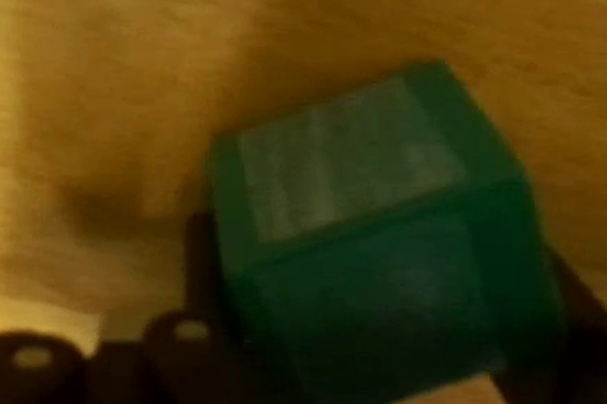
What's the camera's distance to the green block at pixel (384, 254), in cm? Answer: 12.6 cm
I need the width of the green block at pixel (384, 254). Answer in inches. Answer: 1.5 in
